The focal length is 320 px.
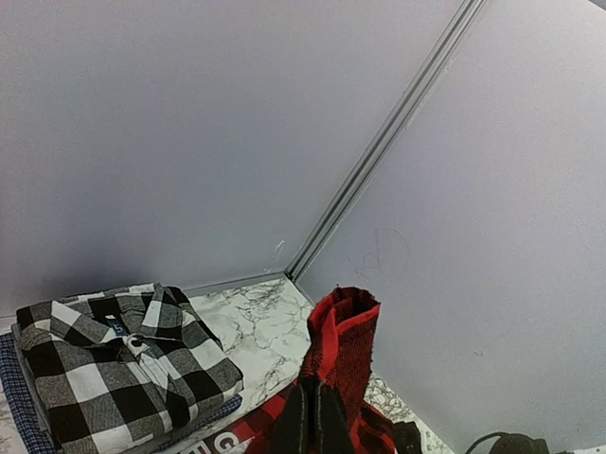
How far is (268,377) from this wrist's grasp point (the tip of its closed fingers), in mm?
446

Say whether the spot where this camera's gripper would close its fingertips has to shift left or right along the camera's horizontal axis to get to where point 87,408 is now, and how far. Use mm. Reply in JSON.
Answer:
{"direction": "left", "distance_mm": 216}

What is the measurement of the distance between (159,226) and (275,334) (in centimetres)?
29.8

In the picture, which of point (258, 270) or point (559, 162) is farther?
point (258, 270)

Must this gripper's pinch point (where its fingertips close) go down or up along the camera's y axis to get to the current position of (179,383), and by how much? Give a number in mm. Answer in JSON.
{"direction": "down", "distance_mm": 111}

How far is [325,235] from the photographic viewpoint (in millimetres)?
762

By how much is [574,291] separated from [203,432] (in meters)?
0.67

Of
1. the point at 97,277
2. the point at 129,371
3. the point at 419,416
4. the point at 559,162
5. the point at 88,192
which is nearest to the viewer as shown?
the point at 129,371

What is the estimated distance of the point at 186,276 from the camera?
0.54 m

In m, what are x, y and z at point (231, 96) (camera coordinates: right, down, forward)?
(-0.098, -0.173, 0.369)

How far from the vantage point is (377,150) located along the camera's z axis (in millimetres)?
669

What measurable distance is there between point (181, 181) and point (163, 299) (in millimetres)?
160

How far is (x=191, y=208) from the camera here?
1.480 ft

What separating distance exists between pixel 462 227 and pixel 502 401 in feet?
1.26

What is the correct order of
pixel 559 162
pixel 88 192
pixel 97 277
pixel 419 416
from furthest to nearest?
pixel 419 416 > pixel 559 162 > pixel 97 277 > pixel 88 192

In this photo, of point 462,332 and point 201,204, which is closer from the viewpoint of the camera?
point 201,204

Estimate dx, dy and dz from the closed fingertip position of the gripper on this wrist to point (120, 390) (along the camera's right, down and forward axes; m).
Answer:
(-0.188, 0.103, 0.161)

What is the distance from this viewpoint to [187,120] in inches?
13.81

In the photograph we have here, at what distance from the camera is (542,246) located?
19.36 inches

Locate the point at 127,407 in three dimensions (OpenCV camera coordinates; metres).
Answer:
(-0.178, 0.170, 0.246)

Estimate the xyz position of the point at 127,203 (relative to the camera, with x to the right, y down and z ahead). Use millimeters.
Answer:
(-233, -38, 363)

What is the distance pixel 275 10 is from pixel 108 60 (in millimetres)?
200

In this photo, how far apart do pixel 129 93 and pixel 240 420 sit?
0.43 m

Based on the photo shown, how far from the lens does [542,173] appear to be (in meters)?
0.49

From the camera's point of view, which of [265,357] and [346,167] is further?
[346,167]

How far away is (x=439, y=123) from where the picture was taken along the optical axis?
0.60 metres

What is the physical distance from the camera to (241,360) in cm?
49.4
